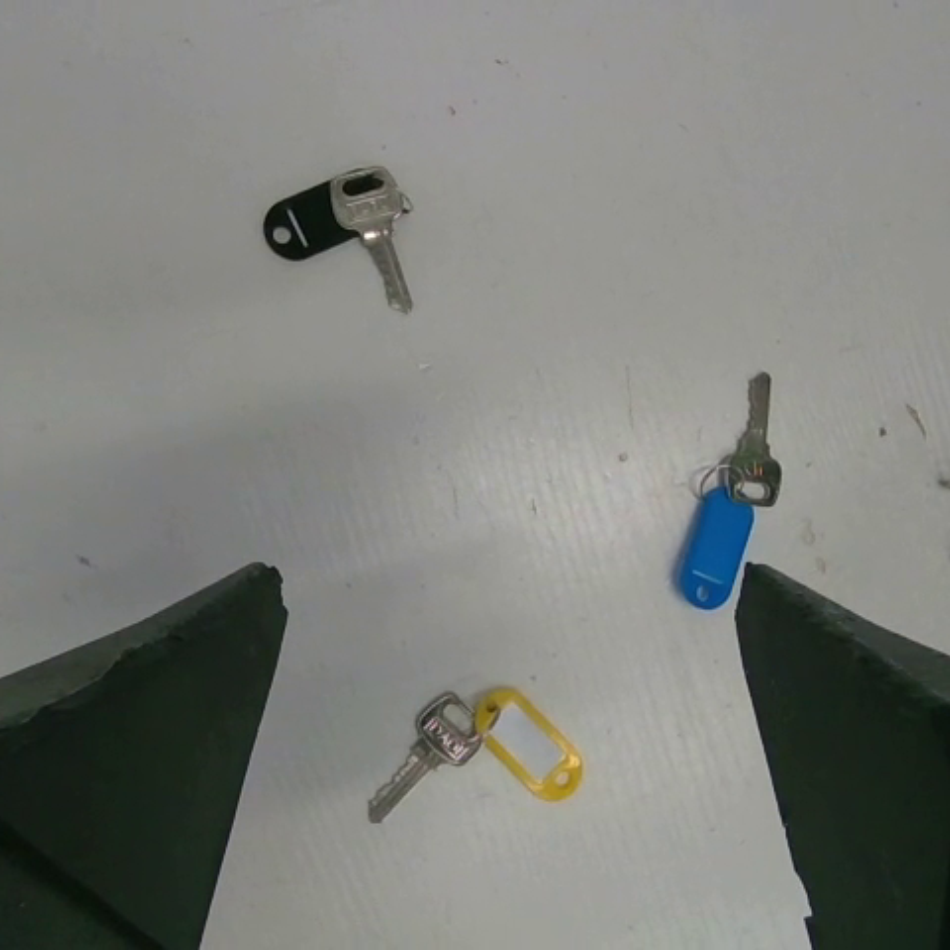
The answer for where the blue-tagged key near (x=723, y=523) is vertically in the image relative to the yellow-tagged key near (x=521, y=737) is up.
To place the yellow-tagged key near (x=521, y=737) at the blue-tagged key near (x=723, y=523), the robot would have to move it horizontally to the right in the image.
